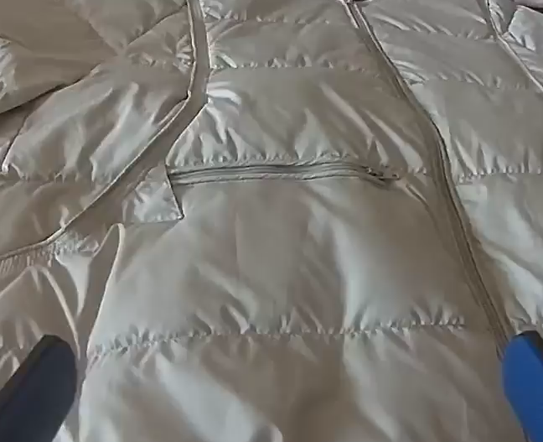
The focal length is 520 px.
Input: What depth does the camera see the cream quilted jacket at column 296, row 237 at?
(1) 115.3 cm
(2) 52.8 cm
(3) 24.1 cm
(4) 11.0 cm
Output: 3
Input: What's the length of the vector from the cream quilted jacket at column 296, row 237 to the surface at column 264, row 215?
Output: 2.0 cm.
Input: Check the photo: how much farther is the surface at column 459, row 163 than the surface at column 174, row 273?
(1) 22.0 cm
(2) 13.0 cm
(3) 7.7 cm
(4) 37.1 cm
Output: 3
